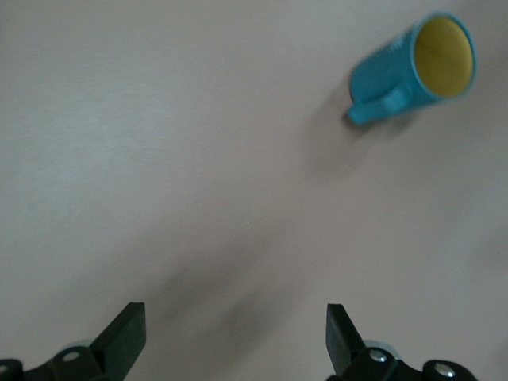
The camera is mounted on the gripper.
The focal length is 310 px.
Input: Suppose the image is cut in two down the middle and only the right piece is saved. Is the handle @ (392, 102) in the saved piece?
Output: yes
Input: For the longest reach from an image edge to the handle @ (392, 102), should the arm enter from the left or right edge?
Output: left
Input: For the longest reach from an image edge to the cup @ (425, 67), should the arm enter from the right or left edge?
Output: left
